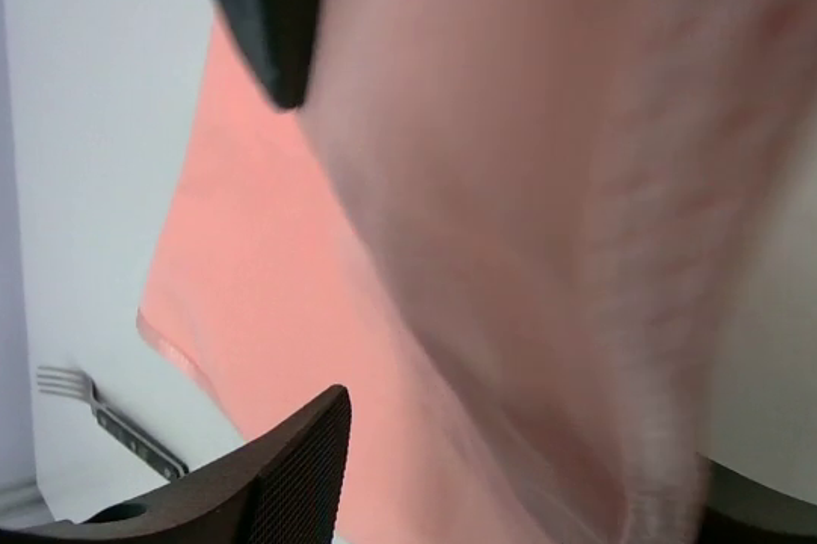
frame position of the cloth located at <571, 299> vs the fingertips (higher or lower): Higher.
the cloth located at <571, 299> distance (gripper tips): 39 mm.
